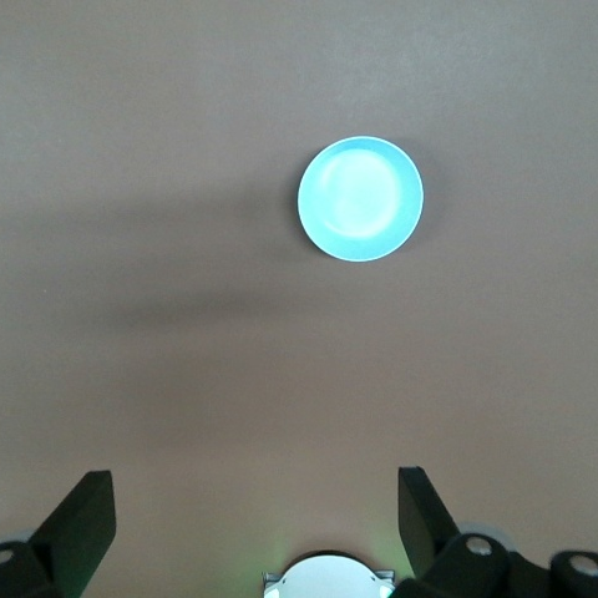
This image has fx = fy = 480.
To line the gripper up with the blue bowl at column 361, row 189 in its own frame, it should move 0.09 m to the right and 0.13 m up.
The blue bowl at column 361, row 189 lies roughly 0.39 m from the fingertips.
